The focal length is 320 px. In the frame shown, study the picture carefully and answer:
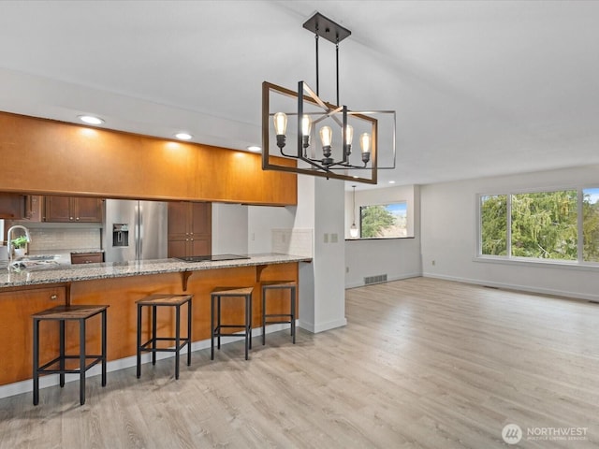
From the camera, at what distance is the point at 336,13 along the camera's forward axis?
1624 mm

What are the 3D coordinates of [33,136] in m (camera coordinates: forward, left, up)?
(2.47, 2.07, 0.69)

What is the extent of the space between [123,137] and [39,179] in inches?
28.6

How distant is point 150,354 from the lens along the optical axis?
3.01 metres

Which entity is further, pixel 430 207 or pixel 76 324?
pixel 430 207

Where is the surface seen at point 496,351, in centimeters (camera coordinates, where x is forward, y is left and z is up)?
(321, -199, -128)

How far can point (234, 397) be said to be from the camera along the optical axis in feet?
7.73

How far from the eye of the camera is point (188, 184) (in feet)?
10.5

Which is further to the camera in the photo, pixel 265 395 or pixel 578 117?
pixel 578 117

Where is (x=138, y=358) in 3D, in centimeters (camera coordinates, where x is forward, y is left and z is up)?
(266, 134, -112)

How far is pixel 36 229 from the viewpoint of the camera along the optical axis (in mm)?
4555

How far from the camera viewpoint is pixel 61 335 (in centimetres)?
251

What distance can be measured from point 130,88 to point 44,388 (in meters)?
2.44

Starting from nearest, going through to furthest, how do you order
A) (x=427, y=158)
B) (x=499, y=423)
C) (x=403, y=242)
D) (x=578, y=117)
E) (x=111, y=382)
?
1. (x=499, y=423)
2. (x=111, y=382)
3. (x=578, y=117)
4. (x=427, y=158)
5. (x=403, y=242)

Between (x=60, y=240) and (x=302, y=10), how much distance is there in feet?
16.3

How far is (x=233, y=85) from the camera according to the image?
2.46 meters

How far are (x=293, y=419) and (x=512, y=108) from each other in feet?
10.3

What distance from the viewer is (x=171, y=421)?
2.06 metres

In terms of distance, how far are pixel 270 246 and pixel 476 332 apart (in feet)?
9.12

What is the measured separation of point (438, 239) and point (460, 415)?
6027mm

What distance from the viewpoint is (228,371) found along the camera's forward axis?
2.77 metres

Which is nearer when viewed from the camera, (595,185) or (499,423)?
(499,423)

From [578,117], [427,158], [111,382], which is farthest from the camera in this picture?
[427,158]
